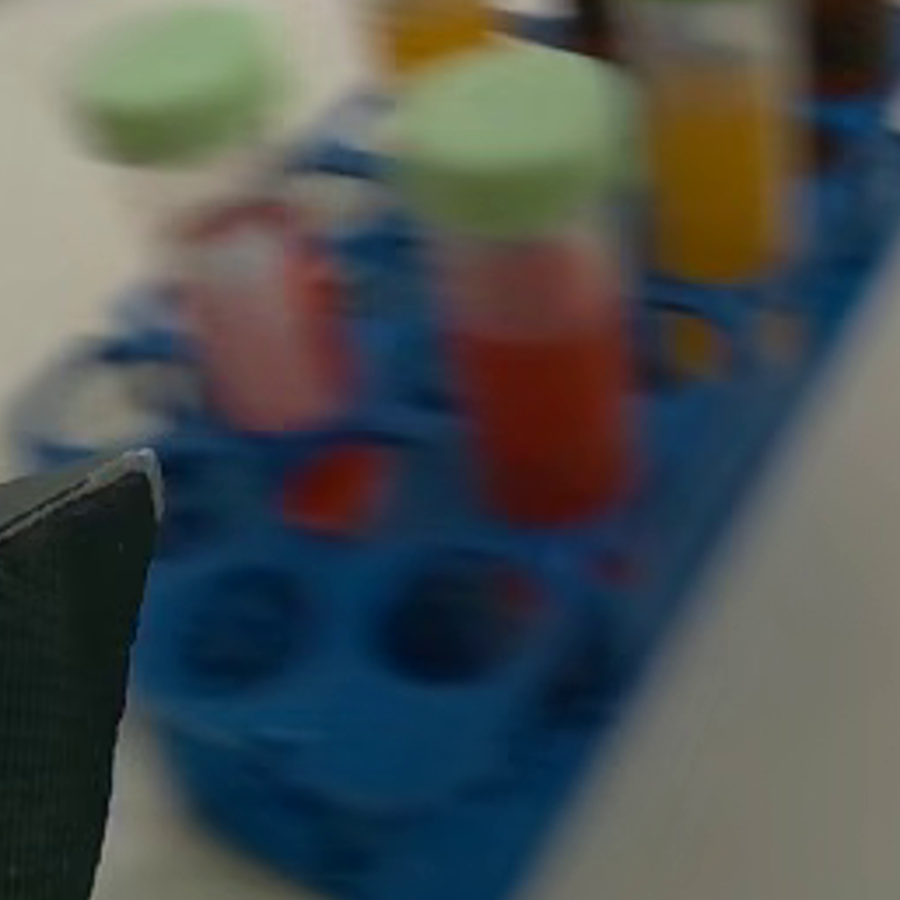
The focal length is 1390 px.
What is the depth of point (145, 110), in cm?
22.2
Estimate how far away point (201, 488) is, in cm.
25.6
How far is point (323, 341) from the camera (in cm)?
26.6
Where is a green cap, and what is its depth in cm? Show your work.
Pixel: (183, 85)
Edge pixels: (79, 111), (279, 61)
Size in pixels = √((279 − 79)² + (111 − 61)²) = 206 px
Actual size ≈ 3.5 cm
Depth = focal length × actual size / size in pixels = 1390 × 3.5 / 206 = 23.6 cm
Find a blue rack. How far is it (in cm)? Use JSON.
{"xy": [355, 705], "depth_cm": 21.0}
